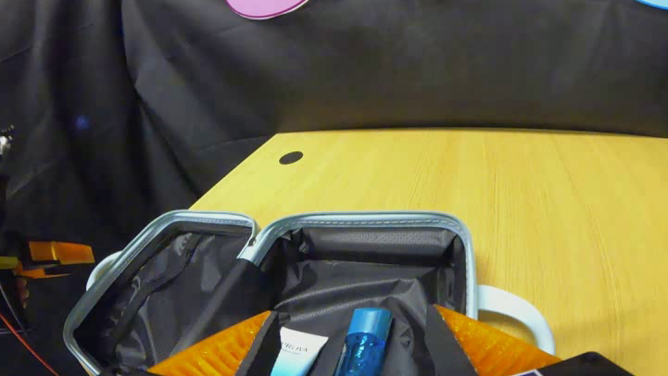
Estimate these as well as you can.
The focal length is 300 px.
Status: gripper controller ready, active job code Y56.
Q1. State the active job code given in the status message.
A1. The active job code is Y56.

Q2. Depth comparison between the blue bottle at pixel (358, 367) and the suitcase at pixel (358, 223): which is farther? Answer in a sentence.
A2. It's the suitcase.

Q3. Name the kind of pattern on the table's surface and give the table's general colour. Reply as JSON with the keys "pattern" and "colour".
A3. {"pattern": "wood grain", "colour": "light yellowish brown"}

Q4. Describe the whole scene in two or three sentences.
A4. An open case with a black lining sits on a light wooden table, with a blue bottle and a white-and-blue tube inside it. Orange gripper fingers reach in from the bottom of the view. Dark fabric hangs behind the table, and another orange-tipped device is partly visible at the left.

